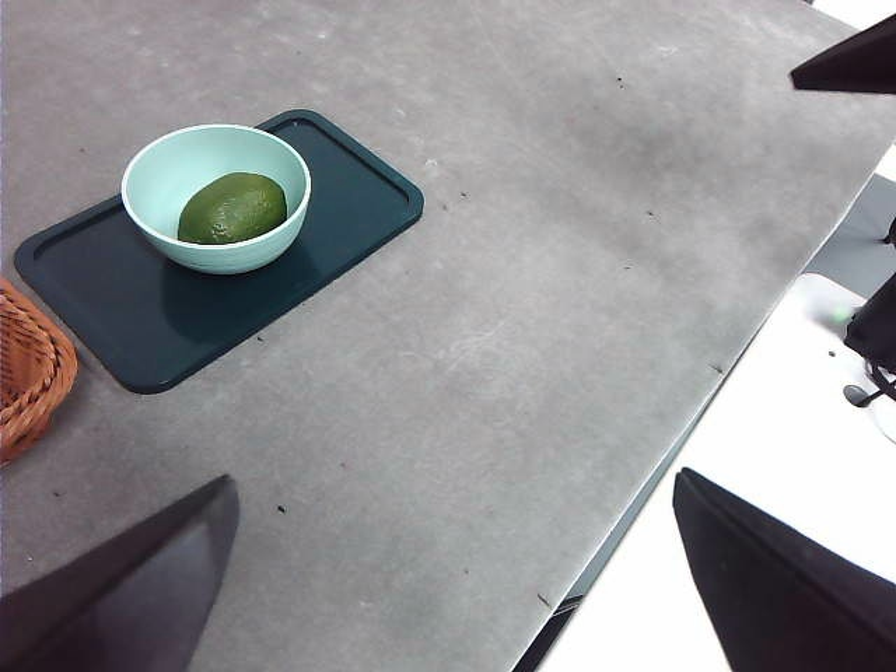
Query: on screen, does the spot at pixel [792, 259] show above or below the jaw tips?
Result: above
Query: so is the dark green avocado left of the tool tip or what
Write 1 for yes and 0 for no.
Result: 1
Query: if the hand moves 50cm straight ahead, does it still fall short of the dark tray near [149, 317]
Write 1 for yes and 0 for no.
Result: 0
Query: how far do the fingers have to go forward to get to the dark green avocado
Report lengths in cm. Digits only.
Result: 33.1
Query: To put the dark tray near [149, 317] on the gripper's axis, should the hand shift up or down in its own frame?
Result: down
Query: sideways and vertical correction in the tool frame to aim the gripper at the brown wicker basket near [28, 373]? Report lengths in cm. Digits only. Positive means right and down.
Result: -24.9, 7.7
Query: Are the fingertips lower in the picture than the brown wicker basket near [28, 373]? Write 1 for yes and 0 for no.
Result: 1
